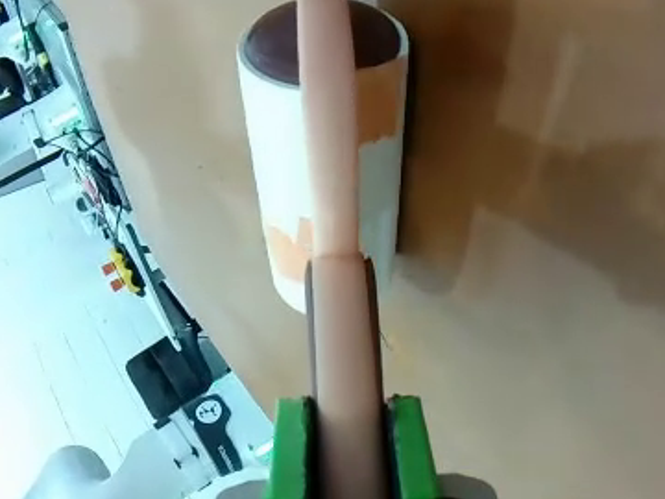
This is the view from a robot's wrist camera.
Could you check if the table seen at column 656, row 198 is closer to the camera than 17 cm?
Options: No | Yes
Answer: Yes
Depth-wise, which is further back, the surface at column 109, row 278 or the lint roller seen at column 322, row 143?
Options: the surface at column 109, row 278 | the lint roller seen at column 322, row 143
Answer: the surface at column 109, row 278
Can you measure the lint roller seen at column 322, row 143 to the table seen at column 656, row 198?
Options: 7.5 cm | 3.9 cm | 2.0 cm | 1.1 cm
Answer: 7.5 cm
